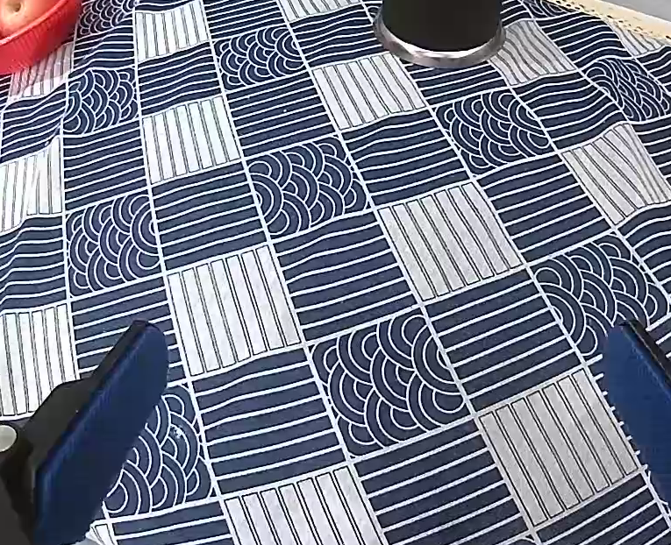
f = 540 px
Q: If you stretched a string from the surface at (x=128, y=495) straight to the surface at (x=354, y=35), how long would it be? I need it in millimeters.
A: 401 millimeters
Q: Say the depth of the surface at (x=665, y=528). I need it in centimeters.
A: 24.4 centimeters
